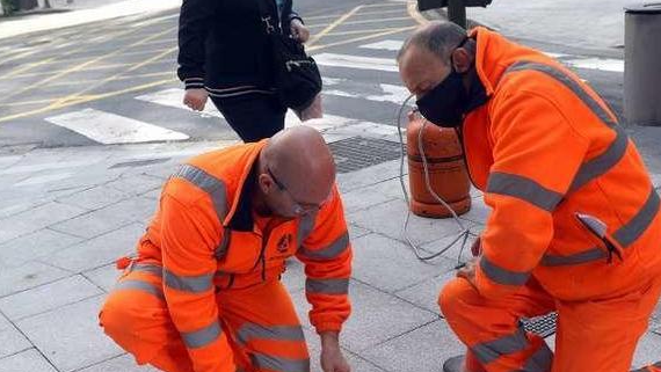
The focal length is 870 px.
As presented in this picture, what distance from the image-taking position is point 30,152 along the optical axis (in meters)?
9.12

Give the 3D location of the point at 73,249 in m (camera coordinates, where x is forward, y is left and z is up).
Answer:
(5.22, 1.57, -0.39)

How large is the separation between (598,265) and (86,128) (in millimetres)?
8263

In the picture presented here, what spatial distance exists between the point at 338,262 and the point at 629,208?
1.05m

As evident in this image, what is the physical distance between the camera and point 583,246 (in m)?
2.60

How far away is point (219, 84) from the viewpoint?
428cm

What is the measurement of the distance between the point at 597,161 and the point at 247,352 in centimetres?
154

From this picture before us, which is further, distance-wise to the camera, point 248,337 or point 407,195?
point 407,195

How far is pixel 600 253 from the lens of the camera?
2.59 metres

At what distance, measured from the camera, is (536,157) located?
2429 millimetres

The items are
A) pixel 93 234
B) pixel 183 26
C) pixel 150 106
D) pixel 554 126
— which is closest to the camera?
pixel 554 126

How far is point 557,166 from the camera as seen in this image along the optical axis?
243 cm

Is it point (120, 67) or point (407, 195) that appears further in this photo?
point (120, 67)

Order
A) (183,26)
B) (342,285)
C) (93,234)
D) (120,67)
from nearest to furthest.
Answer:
(342,285) < (183,26) < (93,234) < (120,67)

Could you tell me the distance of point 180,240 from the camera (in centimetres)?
278

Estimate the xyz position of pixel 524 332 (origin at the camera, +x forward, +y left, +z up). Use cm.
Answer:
(290, -63, -48)

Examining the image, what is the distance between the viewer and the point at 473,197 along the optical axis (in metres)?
5.70

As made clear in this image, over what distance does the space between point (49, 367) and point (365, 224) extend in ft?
7.35

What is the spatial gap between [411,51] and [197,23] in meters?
1.79

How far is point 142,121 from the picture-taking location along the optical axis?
995 centimetres

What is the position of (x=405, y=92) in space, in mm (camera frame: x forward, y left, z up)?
(9824, -830, 1049)

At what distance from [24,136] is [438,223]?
647 centimetres

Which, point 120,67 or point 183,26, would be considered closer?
point 183,26
